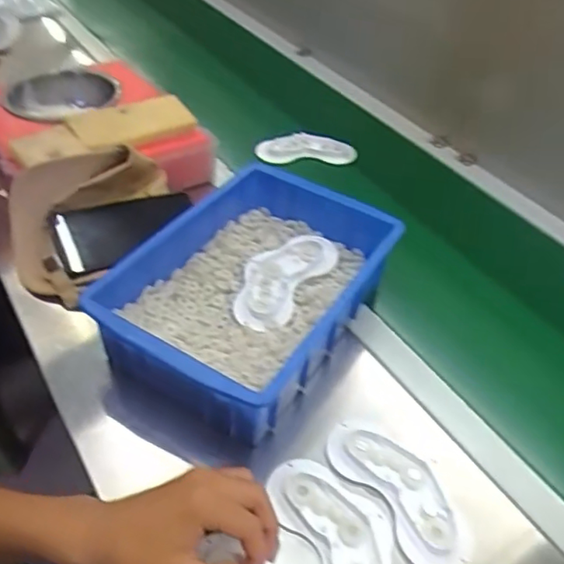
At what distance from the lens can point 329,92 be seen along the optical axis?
1.14 m

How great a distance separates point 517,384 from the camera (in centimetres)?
67.4

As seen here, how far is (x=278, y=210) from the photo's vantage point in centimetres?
72.5

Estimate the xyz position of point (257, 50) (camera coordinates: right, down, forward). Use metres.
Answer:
(-0.056, -0.529, 1.317)

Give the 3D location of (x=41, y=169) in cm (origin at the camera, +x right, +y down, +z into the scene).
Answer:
(-29.5, -13.8, 70.6)

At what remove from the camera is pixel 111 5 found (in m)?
1.54

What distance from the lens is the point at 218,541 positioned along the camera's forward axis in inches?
17.76

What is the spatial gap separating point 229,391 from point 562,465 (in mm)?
402

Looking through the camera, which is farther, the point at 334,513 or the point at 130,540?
the point at 334,513

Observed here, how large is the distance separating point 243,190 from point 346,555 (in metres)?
0.43

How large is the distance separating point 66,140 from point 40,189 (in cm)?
9.6

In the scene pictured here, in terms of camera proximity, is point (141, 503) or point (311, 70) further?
point (311, 70)

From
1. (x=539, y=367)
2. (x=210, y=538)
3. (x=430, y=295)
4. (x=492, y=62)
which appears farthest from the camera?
(x=492, y=62)

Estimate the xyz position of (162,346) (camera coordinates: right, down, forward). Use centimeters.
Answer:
(-10.3, 5.6, 49.7)

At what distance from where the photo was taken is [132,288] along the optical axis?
0.59 meters

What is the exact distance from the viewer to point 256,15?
4.860ft

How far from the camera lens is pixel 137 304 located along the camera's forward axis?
1.935ft

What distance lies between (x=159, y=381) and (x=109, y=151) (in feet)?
1.04

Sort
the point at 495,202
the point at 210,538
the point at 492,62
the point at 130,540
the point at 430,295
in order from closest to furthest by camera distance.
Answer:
the point at 130,540 < the point at 210,538 < the point at 430,295 < the point at 495,202 < the point at 492,62

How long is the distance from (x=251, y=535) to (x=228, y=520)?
23 mm

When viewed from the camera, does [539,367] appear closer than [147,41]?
Yes

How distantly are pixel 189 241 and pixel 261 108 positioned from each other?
567 millimetres

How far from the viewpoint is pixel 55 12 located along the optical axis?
1393mm
